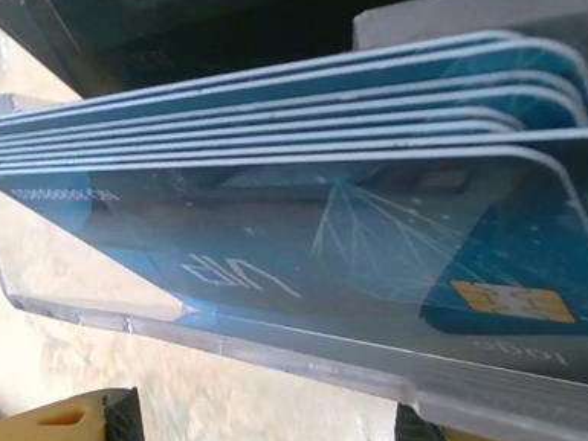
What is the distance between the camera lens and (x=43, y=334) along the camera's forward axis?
0.193 meters

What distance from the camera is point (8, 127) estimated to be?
0.336 feet

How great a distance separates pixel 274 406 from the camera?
0.429 ft

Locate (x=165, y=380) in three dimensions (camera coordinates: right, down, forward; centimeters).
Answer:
(-3.3, 4.1, 15.5)

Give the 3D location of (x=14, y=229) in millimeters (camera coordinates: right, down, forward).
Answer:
(-92, 3, 194)

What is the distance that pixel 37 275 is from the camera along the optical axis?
18.8 cm

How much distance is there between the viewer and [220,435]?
14.4 centimetres

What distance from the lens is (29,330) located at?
199mm

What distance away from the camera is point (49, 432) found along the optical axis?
74 millimetres

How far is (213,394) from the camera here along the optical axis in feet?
0.470

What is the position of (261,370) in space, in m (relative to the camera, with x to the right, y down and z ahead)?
(-0.007, 0.032, 0.131)

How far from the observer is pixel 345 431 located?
0.392 ft
